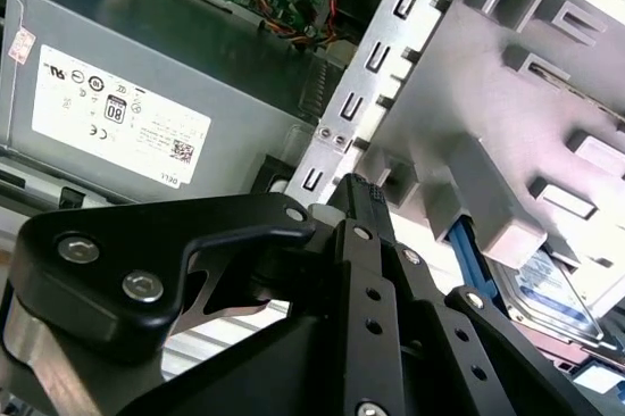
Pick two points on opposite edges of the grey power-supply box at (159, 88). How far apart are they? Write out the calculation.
Physical size ≈ 13.4 cm
Edge pixels: (1, 74), (297, 102)
Apparent size = √((297 − 1)² + (102 − 74)²) = 297 px
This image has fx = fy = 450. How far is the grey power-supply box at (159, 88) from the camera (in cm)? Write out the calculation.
Distance = focal length × physical size / apparent size = 450 × 13.4 / 297 = 20.3 cm
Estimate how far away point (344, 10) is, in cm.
18.1
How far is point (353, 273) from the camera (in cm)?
9.8
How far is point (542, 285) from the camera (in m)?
0.321
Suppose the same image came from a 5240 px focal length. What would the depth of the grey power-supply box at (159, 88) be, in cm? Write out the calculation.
Distance = focal length × physical size / apparent size = 5240 × 13.4 / 297 = 236.4 cm
